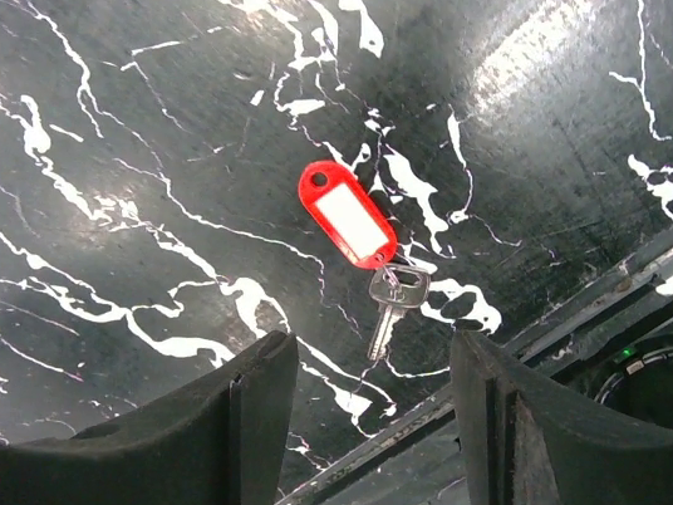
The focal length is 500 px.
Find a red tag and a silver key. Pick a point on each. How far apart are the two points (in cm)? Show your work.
Red tag: pixel (334, 197), depth ≈ 18.9 cm
Silver key: pixel (398, 287), depth ≈ 21.0 cm
Difference across the image ≈ 4.3 cm
Depth difference = 21.0 - 18.9 = 2.1 cm
Total distance = sqrt(difference across the image^2 + depth difference^2) = sqrt(4.3^2 + 2.1^2) = 4.8 cm
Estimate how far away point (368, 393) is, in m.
0.24
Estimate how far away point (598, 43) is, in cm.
16.2
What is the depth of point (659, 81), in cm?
16.7
